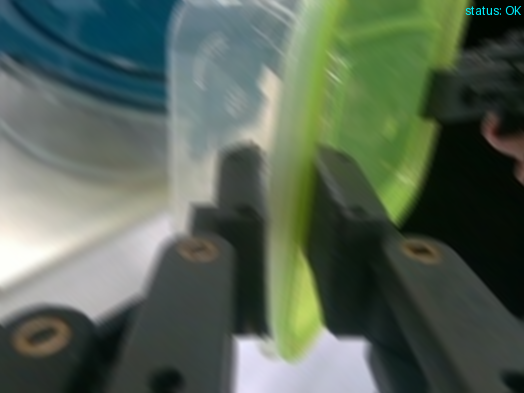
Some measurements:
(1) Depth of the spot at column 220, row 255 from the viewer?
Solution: It's roughly 7.4 centimeters from the lens.
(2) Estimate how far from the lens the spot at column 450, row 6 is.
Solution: Maybe 19.4 centimeters.
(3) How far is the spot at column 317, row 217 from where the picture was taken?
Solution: Estimated at 9.7 centimeters.
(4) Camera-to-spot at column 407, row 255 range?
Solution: It's about 7.7 centimeters away.
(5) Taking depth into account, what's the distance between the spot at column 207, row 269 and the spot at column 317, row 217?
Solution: It comes to 3.4 centimeters.
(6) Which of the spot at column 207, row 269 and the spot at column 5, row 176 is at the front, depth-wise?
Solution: The spot at column 207, row 269 is nearer the lens.
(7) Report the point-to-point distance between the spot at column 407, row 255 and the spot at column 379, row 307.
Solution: Best guess: 1.3 centimeters.
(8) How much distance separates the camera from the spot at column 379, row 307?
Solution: Roughly 8.4 centimeters.
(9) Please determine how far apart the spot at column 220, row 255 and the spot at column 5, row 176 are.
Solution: They're about 42.3 centimeters apart.
